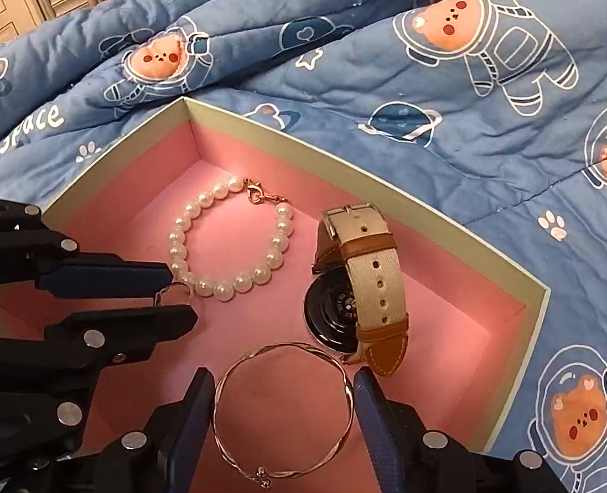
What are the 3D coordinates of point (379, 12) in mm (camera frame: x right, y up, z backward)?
(56, 168, -197)

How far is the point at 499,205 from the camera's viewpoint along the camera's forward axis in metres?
0.18

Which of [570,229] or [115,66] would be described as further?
[115,66]

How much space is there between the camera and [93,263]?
0.11 metres

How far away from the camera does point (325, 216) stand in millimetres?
115

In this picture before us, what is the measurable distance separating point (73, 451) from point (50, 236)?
0.08 metres

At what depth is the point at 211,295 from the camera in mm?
156

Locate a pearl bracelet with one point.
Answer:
(227, 283)

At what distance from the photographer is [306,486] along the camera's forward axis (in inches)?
4.37

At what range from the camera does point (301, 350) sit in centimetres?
14.2

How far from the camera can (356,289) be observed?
0.10 meters

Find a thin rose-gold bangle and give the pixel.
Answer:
[283, 421]

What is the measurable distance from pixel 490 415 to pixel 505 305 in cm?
5.5

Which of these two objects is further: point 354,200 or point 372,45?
point 372,45

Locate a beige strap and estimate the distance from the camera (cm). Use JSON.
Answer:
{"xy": [371, 273], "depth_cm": 10.0}

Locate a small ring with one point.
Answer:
(172, 292)

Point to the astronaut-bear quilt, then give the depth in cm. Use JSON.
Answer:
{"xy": [532, 94], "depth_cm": 15.8}

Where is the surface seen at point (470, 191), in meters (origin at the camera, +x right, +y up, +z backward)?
(0.102, 0.036, -0.189)

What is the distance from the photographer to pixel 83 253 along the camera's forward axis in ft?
0.38

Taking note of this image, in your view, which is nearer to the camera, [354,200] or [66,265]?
[66,265]

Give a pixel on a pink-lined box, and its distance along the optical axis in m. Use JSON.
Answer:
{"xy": [521, 338], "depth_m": 0.103}

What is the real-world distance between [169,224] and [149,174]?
32 mm

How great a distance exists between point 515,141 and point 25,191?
1.092 ft
